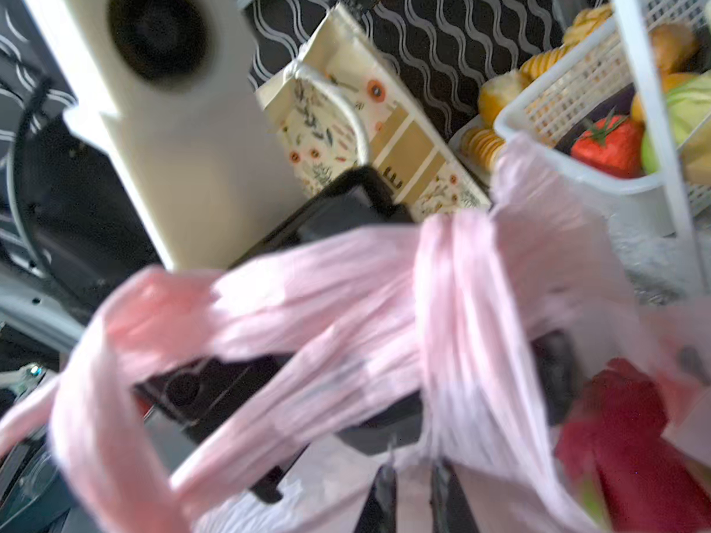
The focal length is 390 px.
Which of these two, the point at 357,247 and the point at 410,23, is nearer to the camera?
the point at 357,247

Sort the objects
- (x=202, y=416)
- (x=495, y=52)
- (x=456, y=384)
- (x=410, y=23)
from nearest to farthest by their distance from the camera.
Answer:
(x=456, y=384)
(x=202, y=416)
(x=410, y=23)
(x=495, y=52)

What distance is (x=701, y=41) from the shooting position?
0.397 metres

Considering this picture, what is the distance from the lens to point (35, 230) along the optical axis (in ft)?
0.534

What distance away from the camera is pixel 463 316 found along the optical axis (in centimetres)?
7.6

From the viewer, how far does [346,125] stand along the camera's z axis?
0.478 meters

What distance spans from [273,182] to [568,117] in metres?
0.491

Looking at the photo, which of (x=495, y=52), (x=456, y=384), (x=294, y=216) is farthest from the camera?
(x=495, y=52)

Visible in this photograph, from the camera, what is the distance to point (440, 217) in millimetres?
86

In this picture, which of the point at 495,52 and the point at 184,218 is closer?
the point at 184,218

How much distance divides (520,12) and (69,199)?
77.0 cm

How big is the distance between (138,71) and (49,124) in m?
0.099

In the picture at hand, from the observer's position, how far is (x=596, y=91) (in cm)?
46.8

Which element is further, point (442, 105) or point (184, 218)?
point (442, 105)

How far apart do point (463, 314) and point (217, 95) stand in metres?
0.074

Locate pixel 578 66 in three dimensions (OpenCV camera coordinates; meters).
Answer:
(0.285, -0.240, 0.458)

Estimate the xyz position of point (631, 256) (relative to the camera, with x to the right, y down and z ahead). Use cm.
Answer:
(27.7, -0.9, 35.4)

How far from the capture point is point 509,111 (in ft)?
1.543

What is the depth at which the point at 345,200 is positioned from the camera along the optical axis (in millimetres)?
121

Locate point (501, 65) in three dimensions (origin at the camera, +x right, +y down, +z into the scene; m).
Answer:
(0.279, -0.358, 0.702)

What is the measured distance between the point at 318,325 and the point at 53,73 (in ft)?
0.255

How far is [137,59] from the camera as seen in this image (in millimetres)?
86

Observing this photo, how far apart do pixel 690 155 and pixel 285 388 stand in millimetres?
242
